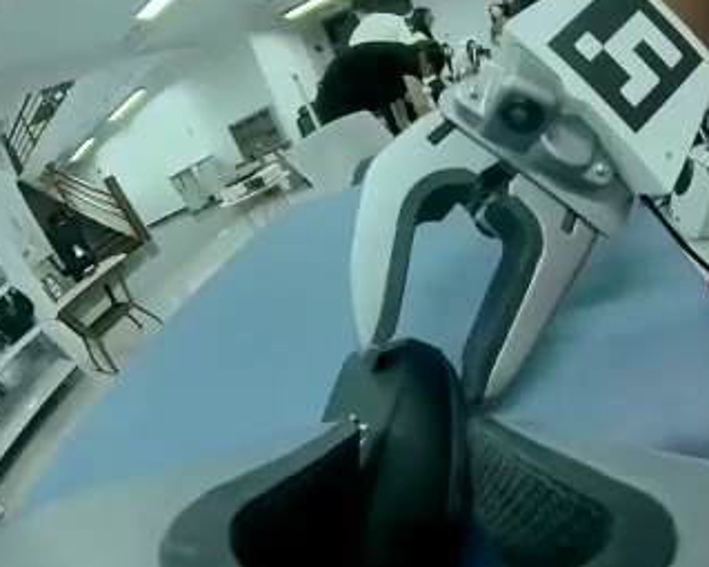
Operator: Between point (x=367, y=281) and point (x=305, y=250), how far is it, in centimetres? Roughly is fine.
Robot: 35 centimetres
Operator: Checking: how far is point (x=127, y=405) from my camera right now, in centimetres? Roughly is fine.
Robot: 35 centimetres
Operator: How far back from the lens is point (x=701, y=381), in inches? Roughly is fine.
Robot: 4 inches
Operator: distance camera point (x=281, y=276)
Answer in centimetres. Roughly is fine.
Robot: 45 centimetres
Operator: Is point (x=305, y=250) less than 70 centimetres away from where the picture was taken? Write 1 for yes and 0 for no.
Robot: 1
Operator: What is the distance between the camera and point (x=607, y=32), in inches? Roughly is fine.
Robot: 4 inches
